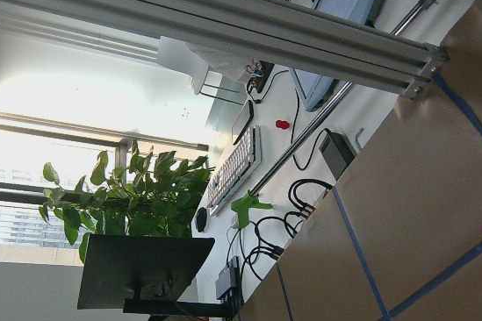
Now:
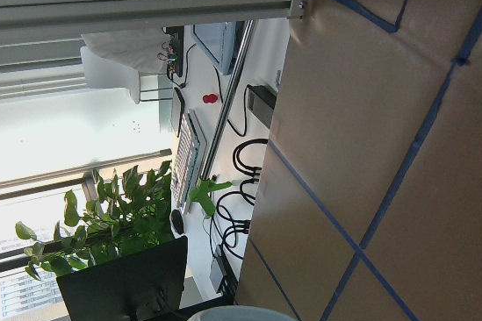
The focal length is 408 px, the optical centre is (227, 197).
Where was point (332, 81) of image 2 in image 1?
[419, 163]
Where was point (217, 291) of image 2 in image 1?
[218, 298]
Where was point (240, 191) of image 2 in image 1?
[283, 219]
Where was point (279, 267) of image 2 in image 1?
[298, 301]
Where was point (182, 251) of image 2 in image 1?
[204, 251]
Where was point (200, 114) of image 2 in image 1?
[265, 133]
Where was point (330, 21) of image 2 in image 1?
[438, 113]
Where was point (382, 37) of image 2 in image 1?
out of view
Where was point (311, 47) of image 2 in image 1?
[409, 127]
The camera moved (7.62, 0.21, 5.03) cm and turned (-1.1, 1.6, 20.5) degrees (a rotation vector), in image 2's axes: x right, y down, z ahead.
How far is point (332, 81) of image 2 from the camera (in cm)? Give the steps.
Match in image 1: (419, 163)
Lens distortion: small
With the camera's turn undone = (419, 163) rotated by (1.1, -1.6, -20.5) degrees = (381, 93)
Parallax in x = 381 - 332 = 49 px
Pixels from centre = 381 - 227 = 154 px
Depth = (focal length · move right - pixels from centre · move ahead) / parallax = (408 · 7.62 - 154 · 5.03) / 49 = (3108.96 - 774.62) / 49 = 2334.34 / 49 = 47.6 cm
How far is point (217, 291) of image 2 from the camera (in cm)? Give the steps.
Match in image 1: (218, 298)
Lens distortion: small
With the camera's turn undone = (218, 298) rotated by (1.1, -1.6, -20.5) degrees = (241, 289)
Parallax in x = 241 - 217 = 24 px
Pixels from centre = 241 - 227 = 14 px
Depth = (focal length · move right - pixels from centre · move ahead) / parallax = (408 · 7.62 - 14 · 5.03) / 24 = (3108.96 - 70.42) / 24 = 3038.54 / 24 = 126.6 cm
